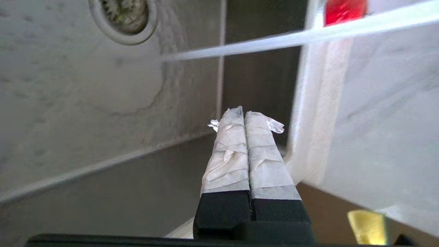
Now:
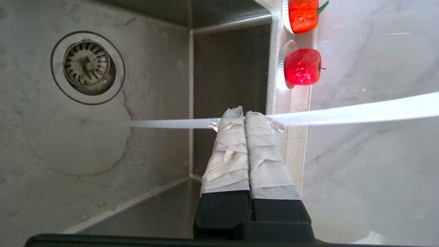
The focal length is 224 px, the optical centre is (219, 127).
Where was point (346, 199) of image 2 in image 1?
[376, 159]
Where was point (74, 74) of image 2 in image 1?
[110, 12]
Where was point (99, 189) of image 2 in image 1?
[134, 128]
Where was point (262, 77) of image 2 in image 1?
[298, 23]
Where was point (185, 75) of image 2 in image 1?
[216, 23]
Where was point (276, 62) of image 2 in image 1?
[316, 6]
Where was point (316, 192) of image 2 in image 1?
[344, 151]
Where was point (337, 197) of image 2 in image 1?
[367, 157]
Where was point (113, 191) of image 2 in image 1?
[146, 132]
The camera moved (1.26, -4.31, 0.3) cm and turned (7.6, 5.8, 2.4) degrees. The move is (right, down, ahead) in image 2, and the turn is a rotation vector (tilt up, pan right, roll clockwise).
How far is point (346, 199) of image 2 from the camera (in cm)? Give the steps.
Same point in image 1: (376, 159)
Lens distortion: small
Corrected for the turn = (376, 159) rotated by (-7.6, -5.8, -2.4) degrees = (349, 181)
Parallax in y = 181 - 199 = -18 px
Pixels from centre = 181 - 127 = 54 px
Depth = (focal length · move down - pixels from centre · move ahead) / parallax = (224 · (-4.31) - 54 · 0.3) / (-18) = (-965.44 - 16.2) / (-18) = -981.64 / (-18) = 54.5 cm
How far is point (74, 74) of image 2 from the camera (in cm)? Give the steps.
Same point in image 1: (110, 12)
Lens distortion: small
Corrected for the turn = (110, 12) rotated by (-7.6, -5.8, -2.4) degrees = (83, 47)
Parallax in y = 47 - 74 = -27 px
Pixels from centre = 47 - 127 = -80 px
Depth = (focal length · move down - pixels from centre · move ahead) / parallax = (224 · (-4.31) - (-80) · 0.3) / (-27) = (-965.44 - (-24)) / (-27) = -941.44 / (-27) = 34.9 cm
